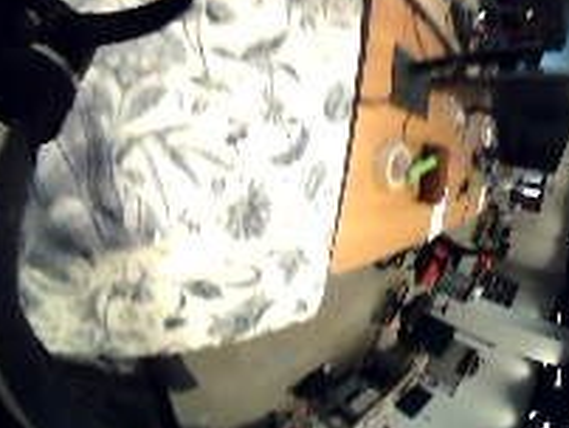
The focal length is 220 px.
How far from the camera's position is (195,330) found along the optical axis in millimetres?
308

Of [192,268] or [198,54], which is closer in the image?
[198,54]

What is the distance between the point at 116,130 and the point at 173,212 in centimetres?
11.1

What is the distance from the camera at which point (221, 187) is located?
0.871ft

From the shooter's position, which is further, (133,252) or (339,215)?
(339,215)

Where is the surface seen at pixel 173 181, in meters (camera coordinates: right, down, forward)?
(-0.128, -0.034, 0.233)

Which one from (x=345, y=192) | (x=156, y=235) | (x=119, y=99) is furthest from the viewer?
(x=345, y=192)

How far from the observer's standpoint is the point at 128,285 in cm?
23.6

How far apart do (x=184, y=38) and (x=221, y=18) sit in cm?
5.2

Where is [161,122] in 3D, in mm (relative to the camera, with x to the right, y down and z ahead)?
(-134, -93, 203)

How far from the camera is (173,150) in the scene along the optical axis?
221 millimetres

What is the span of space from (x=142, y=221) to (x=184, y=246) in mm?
61

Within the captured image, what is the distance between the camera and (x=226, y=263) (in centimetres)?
30.1

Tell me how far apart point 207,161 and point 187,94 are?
81mm

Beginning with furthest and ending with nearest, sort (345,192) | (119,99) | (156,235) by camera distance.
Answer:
1. (345,192)
2. (156,235)
3. (119,99)

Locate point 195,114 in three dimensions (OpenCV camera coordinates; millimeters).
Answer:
(-102, -109, 218)

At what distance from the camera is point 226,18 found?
18.8 cm

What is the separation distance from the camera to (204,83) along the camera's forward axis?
0.209 meters

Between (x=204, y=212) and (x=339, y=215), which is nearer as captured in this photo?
(x=204, y=212)

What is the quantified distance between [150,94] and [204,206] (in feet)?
0.471

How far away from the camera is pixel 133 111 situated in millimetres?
183

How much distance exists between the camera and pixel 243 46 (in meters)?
0.213

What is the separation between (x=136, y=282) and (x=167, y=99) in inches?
8.69
